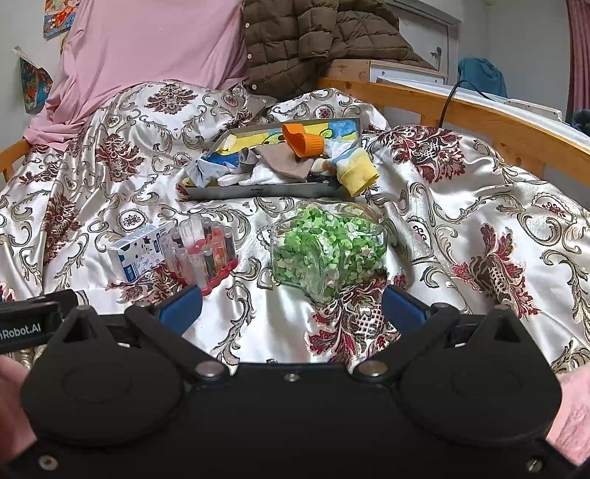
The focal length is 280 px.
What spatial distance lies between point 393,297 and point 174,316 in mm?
96

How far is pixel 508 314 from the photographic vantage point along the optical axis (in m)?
0.076

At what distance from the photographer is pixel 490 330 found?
0.225 ft

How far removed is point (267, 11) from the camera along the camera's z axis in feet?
2.368

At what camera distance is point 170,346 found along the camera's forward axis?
0.067 m

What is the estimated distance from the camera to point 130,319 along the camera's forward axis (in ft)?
0.260

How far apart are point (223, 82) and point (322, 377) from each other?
1290 millimetres

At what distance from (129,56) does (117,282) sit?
1036 mm

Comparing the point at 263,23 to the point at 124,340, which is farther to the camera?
the point at 263,23

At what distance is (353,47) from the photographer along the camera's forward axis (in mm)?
798

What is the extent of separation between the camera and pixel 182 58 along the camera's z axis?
0.935m

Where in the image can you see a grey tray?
(258, 192)

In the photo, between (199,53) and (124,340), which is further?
(199,53)

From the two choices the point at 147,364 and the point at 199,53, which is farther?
the point at 199,53

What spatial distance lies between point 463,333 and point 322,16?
3.148 ft

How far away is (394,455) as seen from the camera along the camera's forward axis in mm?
35

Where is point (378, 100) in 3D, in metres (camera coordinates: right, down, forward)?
(0.226, -0.381, 0.665)

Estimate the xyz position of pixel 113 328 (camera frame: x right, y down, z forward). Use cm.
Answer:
(-6.5, 3.1, 7.9)
